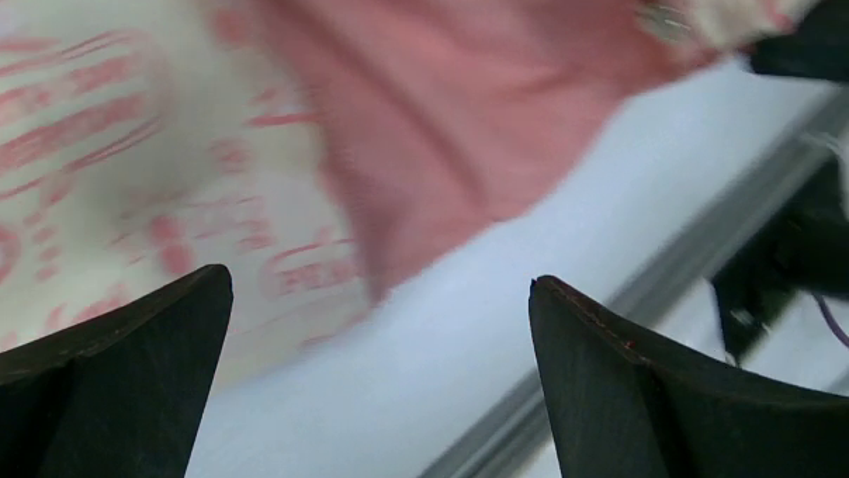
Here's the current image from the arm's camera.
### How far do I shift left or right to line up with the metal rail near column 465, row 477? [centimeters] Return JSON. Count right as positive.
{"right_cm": 4.4}

